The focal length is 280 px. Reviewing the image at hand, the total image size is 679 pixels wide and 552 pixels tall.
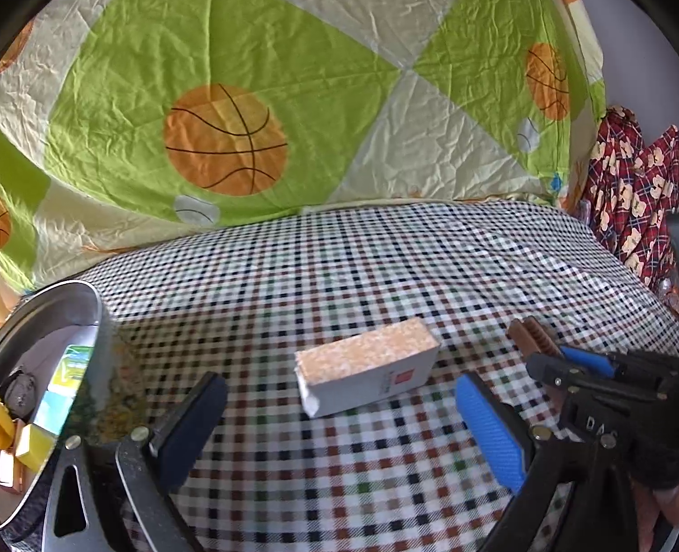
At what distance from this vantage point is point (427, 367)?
0.149m

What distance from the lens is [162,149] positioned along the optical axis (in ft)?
0.882

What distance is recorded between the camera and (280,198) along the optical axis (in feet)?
1.196

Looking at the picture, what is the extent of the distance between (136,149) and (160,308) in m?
0.211

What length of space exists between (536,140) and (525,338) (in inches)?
16.35

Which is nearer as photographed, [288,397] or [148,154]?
[288,397]

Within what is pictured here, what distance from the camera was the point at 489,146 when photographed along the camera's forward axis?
36.5 centimetres

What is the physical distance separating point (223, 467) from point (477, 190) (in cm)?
48.4

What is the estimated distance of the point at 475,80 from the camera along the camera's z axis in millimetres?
299

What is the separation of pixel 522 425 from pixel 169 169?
0.402 m

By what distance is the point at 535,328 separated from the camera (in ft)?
0.554

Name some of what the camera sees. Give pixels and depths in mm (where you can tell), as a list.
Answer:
- green-and-white packet (70, 371)
- round metal tin (92, 312)
- small cardboard box (366, 372): 131 mm
- comb (531, 334): 165 mm

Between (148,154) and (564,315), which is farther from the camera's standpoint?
(148,154)

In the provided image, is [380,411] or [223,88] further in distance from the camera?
[223,88]

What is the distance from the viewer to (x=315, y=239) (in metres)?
0.330

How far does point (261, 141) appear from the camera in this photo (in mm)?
304

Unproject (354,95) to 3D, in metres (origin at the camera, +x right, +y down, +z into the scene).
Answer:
(0.018, -0.227, 0.295)

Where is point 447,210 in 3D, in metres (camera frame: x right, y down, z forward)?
(0.161, -0.101, 0.386)
